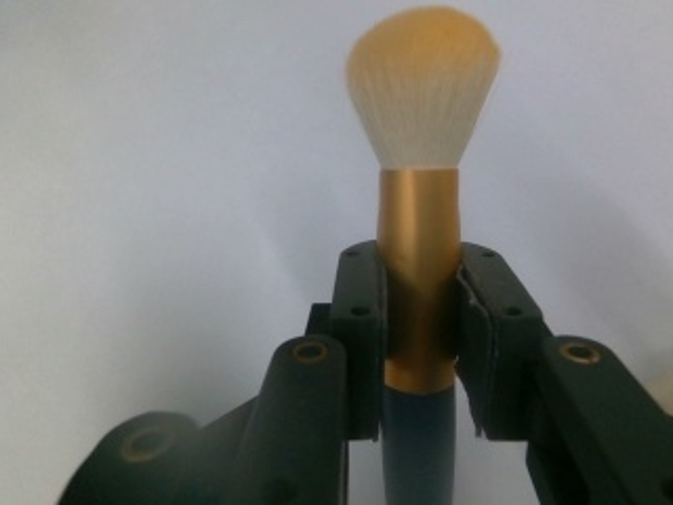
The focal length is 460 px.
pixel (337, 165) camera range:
0.214 m
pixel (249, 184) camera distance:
0.214 m
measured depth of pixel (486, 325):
0.067 m
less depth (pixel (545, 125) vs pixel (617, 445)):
pixel (617, 445)
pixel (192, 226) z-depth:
0.208 m
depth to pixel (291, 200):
0.209 m
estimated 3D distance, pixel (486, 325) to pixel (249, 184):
0.165 m
